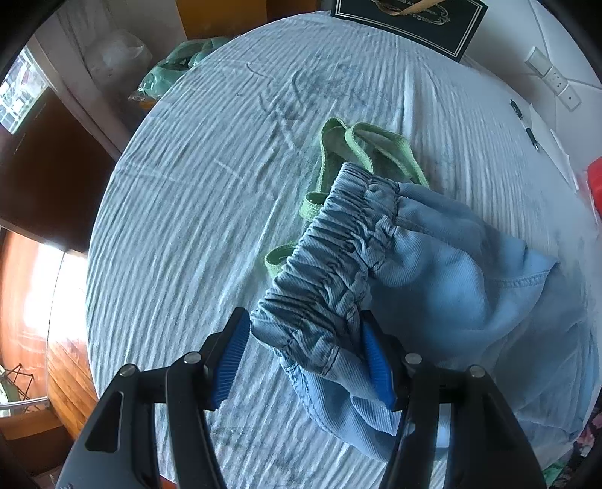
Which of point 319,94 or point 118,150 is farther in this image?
point 118,150

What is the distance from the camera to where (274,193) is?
18.1 centimetres

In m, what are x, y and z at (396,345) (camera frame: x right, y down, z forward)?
(0.040, 0.037, 0.080)

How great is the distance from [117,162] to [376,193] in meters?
0.270

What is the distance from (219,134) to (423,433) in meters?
0.250

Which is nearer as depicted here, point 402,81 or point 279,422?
point 279,422

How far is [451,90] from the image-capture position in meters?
0.223

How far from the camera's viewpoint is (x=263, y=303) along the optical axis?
0.342 feet

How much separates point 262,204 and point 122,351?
0.183m

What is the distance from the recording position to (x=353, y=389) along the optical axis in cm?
9.1

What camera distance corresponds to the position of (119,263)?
0.552 feet

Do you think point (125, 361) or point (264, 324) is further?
point (125, 361)

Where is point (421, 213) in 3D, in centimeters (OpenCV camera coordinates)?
(7.9, -2.5, 13.0)

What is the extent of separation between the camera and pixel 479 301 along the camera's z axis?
0.103 metres

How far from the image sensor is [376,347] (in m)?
0.083

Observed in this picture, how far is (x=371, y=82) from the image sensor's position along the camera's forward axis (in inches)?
8.53

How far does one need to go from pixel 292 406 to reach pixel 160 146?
271 mm

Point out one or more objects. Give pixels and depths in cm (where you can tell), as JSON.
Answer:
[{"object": "table", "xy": [181, 233], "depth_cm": 17.4}, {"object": "green strap", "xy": [339, 158]}]
